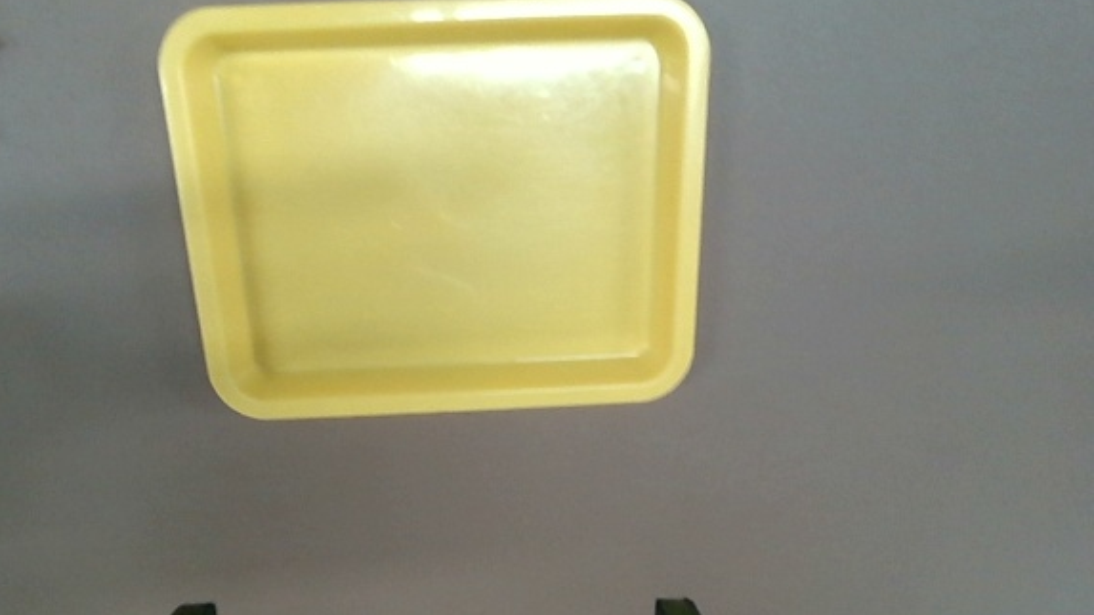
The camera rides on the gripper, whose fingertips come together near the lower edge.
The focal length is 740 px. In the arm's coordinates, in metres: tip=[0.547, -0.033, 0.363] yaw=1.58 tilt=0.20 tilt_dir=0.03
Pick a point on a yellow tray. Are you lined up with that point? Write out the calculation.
Yellow tray: at (436, 199)
Going straight down, the gripper lands at: (463, 266)
Error right in the image ≈ -0.017 m
Error up in the image ≈ 0.047 m
Image right, in the arm's axes = (cos(yaw), sin(yaw)) = (cos(1.58), sin(1.58)) = (-0.009, 1.000)
Image up, in the arm's axes = (-sin(yaw), cos(yaw)) = (-1.000, -0.009)
Move = error right × image right + error up × image up = -0.017 × (-0.009, 1.000) + 0.047 × (-1.000, -0.009) = (-0.047, -0.017) m
Target = tip + move = (0.547, -0.033) + (-0.047, -0.017) = (0.500, -0.050) m
Distance to move = √((-0.047)² + (-0.017)²) = 0.050 m
Lined up (within 0.02 m)? 0.050 ≥ 0.02, so no
